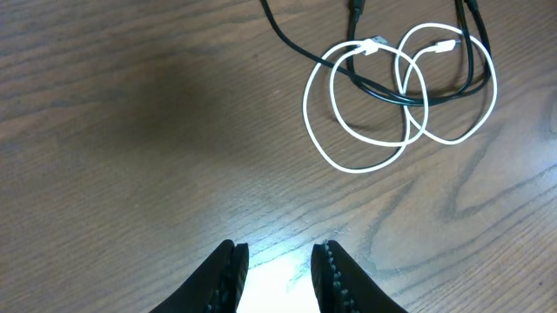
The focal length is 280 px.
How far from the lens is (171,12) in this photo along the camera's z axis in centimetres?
23.4

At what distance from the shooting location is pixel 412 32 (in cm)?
27.2

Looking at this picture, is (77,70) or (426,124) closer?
(77,70)

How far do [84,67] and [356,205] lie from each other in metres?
0.248

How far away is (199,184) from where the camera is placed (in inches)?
8.92

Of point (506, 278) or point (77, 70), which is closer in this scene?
point (77, 70)

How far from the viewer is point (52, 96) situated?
0.213m

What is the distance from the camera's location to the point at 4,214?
7.92 inches

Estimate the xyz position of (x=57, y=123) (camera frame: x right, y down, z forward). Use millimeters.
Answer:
(-169, -26, 212)

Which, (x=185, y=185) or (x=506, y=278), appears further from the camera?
(x=506, y=278)

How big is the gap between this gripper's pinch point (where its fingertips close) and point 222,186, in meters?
0.142

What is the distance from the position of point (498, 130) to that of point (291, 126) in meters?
0.211

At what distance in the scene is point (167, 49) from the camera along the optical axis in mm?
231

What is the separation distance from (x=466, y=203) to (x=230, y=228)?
0.729ft

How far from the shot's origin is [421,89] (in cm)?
26.8

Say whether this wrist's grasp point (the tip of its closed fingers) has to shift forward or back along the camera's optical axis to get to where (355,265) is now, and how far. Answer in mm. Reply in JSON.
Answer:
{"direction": "back", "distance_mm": 21}

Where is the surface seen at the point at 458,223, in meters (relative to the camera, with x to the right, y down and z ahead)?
(0.167, 0.063, 0.264)

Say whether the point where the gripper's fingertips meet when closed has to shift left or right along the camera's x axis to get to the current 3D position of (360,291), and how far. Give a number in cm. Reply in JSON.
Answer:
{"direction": "right", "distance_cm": 1.8}

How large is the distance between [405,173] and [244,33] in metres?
0.190

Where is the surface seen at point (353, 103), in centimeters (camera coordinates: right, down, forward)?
(6.6, -4.9, 25.6)

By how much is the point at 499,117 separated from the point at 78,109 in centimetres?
38.1

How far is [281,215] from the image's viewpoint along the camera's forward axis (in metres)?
0.236

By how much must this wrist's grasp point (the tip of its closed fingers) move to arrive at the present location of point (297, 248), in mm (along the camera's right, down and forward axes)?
(15, 43, 141)

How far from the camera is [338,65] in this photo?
0.251 metres

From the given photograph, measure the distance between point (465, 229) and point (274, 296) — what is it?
0.188 meters
